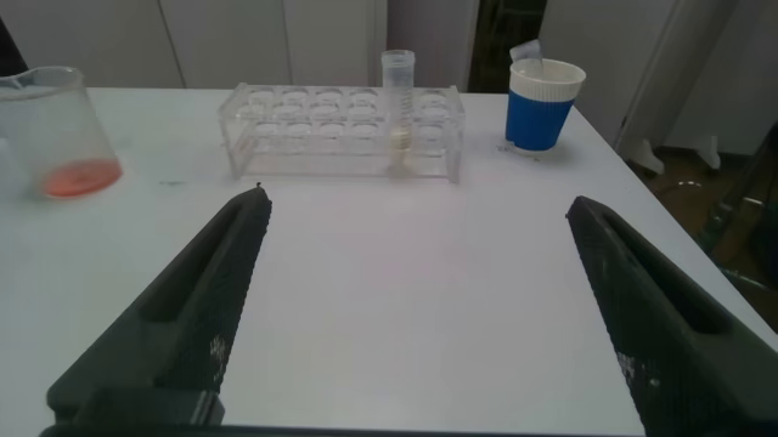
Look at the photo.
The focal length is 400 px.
Operator: In this image, is the cup at (547, 79) narrower than 3 cm? True or false?
Robot: false
Operator: how long is the cup at (547, 79) actually, not in the image
Measure in centimetres.
Robot: approximately 10.1 cm
Operator: What's the distance to the cup at (547, 79) from the camera position in centimetres?
Robot: approximately 43.2 cm
